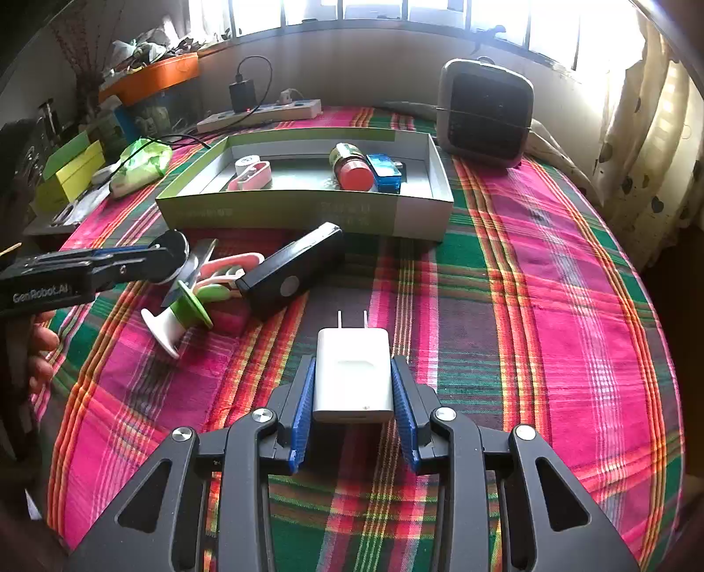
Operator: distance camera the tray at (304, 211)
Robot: Around 0.180 m.
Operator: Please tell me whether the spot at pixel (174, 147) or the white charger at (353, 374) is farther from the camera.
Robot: I'd go with the spot at pixel (174, 147).
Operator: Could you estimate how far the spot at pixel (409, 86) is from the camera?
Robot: Roughly 0.448 m.
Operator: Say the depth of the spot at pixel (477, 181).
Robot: Roughly 0.250 m from the viewpoint.
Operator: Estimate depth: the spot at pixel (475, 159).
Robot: The depth is 0.279 m.
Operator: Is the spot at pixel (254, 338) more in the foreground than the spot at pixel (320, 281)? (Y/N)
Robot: Y
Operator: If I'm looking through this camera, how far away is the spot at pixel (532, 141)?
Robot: It's roughly 0.326 m from the lens.
